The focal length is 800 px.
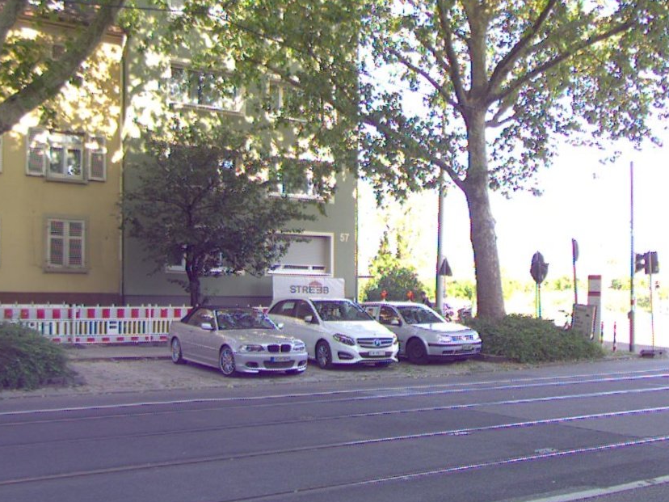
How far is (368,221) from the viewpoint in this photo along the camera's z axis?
6497 centimetres

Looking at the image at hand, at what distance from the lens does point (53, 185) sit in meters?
26.8

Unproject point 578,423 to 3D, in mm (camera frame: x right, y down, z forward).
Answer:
(2759, 1871, 8955)

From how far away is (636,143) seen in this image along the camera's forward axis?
27.0m

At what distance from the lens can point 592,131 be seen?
26844 millimetres

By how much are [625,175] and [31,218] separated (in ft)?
62.5

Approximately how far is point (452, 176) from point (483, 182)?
0.89 m

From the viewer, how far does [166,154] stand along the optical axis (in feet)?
75.5

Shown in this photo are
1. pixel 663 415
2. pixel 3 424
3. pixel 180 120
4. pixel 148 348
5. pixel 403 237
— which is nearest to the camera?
pixel 3 424

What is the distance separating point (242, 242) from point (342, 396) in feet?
51.3

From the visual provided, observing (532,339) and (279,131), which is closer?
(532,339)

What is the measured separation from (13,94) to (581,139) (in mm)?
18411

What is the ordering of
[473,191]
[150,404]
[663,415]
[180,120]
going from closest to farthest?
1. [663,415]
2. [150,404]
3. [473,191]
4. [180,120]

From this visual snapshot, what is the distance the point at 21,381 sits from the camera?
42.9 ft

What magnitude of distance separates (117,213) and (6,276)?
4.27 meters

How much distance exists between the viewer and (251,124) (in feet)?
89.3

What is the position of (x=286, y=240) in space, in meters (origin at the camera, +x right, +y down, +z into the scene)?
(-1.93, -0.40, 31.61)

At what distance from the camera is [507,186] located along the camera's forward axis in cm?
2665

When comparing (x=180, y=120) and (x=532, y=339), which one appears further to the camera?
(x=180, y=120)

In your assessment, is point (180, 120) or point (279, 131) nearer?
point (180, 120)

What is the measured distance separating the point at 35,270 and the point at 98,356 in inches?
378

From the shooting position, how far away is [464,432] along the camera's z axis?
819 centimetres

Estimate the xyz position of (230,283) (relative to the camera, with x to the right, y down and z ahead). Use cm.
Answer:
(-392, 117, 2983)
